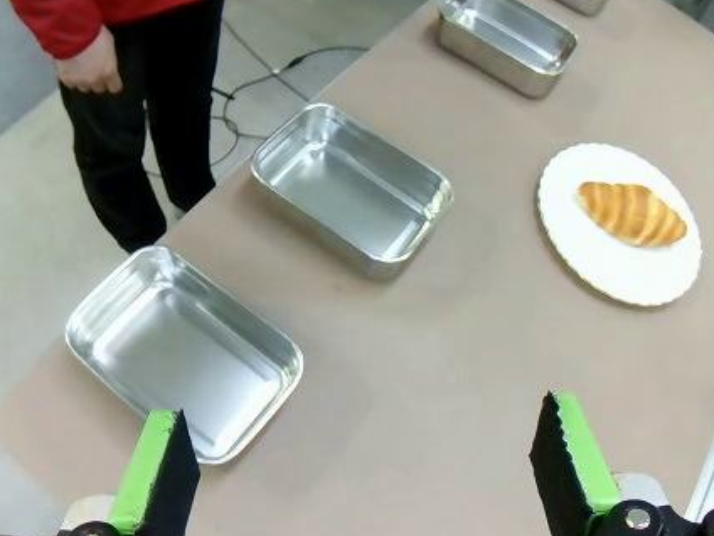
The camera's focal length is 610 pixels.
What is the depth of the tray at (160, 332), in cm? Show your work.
Real size ≈ 12.9 cm
Opposite edges: (136, 411), (227, 294)
Size in pixels = √((227 - 136)² + (411 - 294)²) = 148 px
Distance from the camera = focal length · real size / size in pixels = 610 · 12.9 / 148 = 53.2 cm
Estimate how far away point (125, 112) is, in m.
1.029
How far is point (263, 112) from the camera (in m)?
1.880
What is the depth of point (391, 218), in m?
0.638
